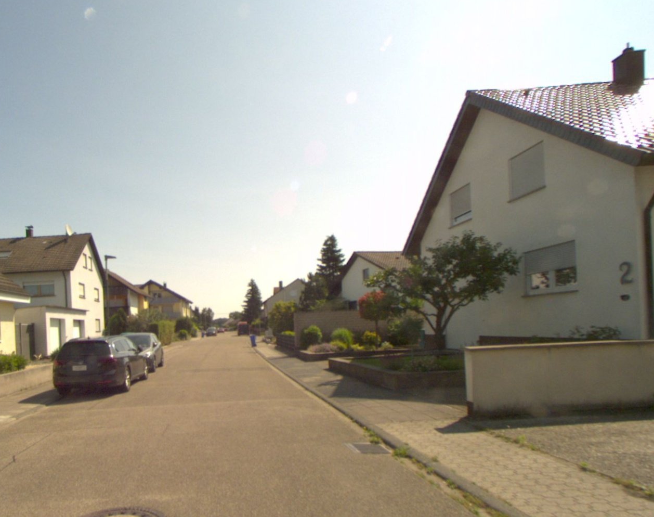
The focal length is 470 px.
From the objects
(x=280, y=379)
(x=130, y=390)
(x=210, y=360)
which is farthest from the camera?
(x=210, y=360)

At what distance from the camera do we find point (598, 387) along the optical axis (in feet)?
25.7

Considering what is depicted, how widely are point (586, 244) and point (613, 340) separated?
241 cm

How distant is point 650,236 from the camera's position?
11.7 m

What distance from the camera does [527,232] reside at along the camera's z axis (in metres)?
15.2

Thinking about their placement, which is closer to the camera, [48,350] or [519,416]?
[519,416]

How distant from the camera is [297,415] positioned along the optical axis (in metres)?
8.55

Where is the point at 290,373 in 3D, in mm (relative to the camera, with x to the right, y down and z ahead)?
(-1313, 3862, 15759)

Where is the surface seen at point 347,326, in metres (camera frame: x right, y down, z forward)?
(0.69, 3.29, 23.47)

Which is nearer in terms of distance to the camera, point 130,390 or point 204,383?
point 130,390

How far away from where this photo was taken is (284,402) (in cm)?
1001

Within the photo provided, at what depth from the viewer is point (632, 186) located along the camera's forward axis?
1203 centimetres

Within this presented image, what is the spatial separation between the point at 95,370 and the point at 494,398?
8.02 m

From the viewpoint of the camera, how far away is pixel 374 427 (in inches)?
297

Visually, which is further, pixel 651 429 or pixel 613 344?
pixel 613 344

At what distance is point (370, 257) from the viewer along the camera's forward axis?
41.8 metres

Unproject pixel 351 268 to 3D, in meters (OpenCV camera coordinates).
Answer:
(1.58, 1.02, 44.76)

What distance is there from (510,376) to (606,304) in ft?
19.5

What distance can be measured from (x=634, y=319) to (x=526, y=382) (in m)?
5.29

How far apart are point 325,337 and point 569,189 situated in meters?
12.1

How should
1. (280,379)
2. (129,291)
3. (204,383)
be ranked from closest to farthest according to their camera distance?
1. (204,383)
2. (280,379)
3. (129,291)

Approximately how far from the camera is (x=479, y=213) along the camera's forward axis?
17.5 meters

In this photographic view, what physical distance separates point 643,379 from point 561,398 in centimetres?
117
